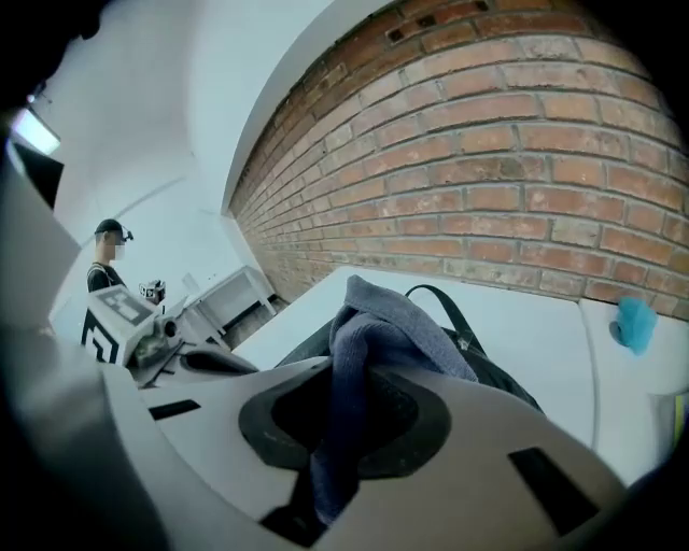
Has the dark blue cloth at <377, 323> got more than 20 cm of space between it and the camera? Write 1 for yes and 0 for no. 0
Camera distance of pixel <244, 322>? 210.3 cm.
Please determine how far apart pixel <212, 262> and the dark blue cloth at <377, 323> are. 247.2 cm.
